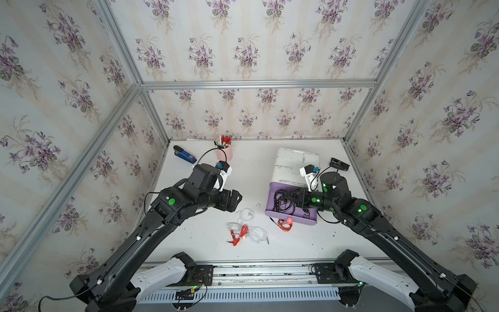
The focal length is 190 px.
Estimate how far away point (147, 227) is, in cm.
41.1
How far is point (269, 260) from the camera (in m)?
0.80
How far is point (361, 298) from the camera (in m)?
0.70
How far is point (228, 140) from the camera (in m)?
1.06
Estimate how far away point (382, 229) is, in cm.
47.0
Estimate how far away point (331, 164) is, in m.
1.09
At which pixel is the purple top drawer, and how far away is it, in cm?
(278, 205), 77.0 cm
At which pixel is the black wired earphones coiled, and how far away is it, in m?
(306, 210), 0.767 m
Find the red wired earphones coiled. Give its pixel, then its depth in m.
(286, 225), 0.881 m
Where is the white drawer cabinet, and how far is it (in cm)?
(288, 163), 82.4 cm
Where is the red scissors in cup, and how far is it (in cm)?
(226, 139), 106.2 cm
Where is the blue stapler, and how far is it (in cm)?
(179, 152), 111.5 cm
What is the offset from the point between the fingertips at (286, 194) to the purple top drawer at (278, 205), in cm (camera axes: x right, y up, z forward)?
-2.2, -5.4, 5.3
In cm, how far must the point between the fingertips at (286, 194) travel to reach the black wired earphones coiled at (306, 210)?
12.8
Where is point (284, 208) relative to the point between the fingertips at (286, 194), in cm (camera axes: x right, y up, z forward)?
-0.7, -5.5, -0.1
